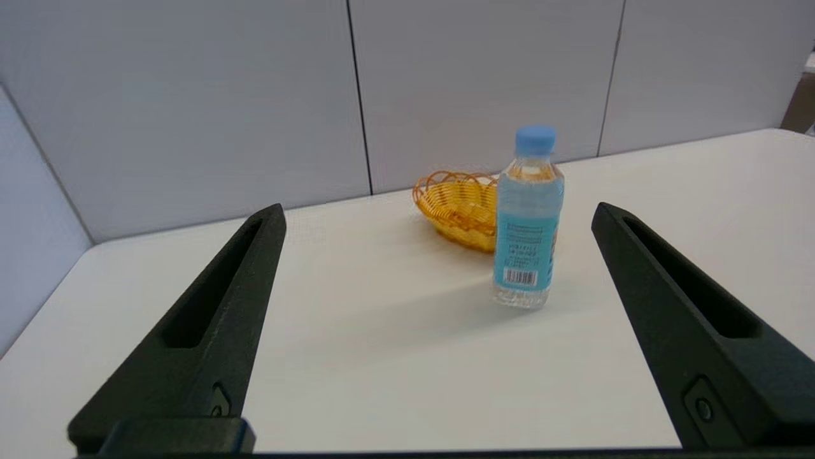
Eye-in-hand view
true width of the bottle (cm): 5.3
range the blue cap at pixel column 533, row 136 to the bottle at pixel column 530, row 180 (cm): 3.7
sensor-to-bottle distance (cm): 34.3
